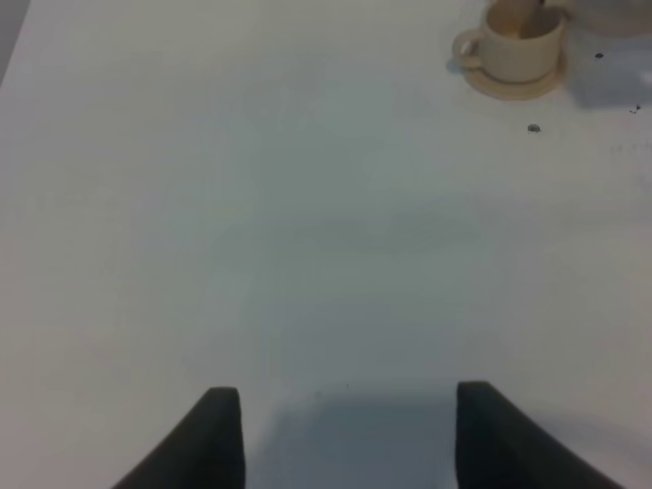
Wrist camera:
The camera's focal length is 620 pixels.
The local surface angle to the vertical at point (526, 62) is 1 deg.
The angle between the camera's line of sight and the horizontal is 54 deg.
